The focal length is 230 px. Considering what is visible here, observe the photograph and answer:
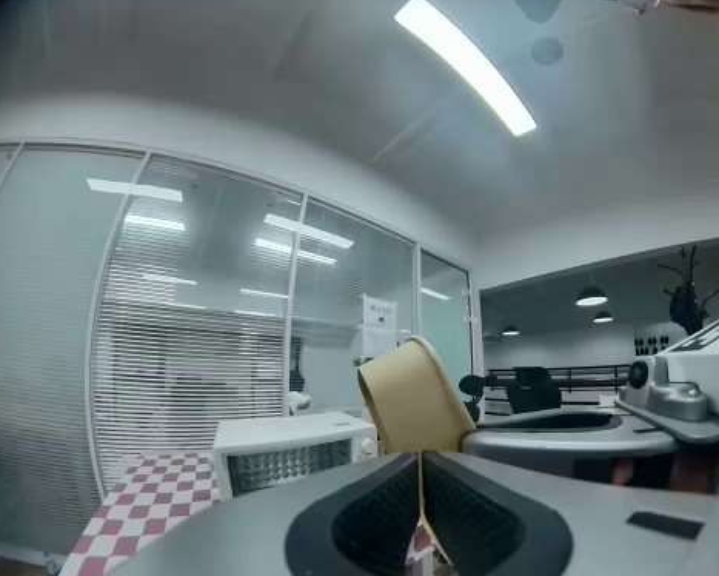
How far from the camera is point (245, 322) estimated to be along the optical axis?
4.166 feet

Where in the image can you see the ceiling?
(225, 76)

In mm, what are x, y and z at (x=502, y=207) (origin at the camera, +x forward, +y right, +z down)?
(2494, 1690, -1070)

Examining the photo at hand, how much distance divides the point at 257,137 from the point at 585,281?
190.30 inches

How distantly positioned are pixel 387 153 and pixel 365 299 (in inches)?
58.13

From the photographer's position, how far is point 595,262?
145.0 cm

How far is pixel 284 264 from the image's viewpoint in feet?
4.829

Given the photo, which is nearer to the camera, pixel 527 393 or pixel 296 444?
pixel 296 444

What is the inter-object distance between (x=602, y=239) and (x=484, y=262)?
1324 mm

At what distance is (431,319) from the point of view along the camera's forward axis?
2.044 metres

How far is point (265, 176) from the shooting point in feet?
5.008

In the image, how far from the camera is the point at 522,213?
2237mm

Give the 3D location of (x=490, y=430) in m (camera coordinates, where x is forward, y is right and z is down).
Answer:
(0.094, 0.067, 0.075)

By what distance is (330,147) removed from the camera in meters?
1.899

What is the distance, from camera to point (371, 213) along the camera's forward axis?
1946 millimetres

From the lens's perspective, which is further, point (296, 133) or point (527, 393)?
point (296, 133)

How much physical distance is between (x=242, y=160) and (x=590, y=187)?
3032 mm

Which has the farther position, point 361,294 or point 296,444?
point 361,294
